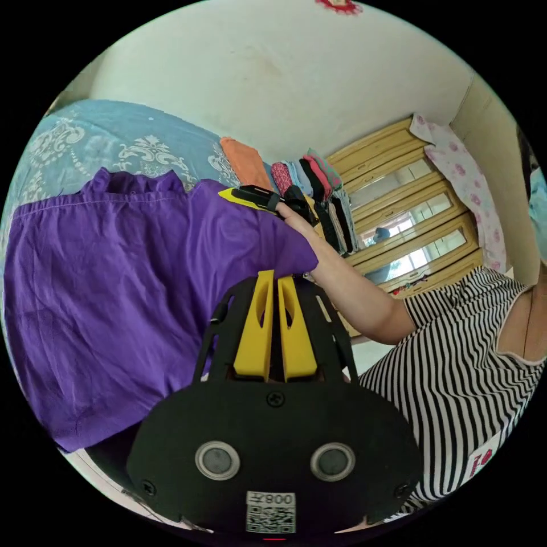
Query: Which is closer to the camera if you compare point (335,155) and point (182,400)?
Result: Point (182,400).
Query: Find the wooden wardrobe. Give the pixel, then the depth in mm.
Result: (409,228), 1170 mm
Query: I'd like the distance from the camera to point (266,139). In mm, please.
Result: 938 mm.
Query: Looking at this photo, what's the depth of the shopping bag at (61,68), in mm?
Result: No shopping bag in view, so I can't say.
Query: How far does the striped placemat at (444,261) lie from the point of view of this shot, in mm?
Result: This image doesn't seem to have a striped placemat in it.
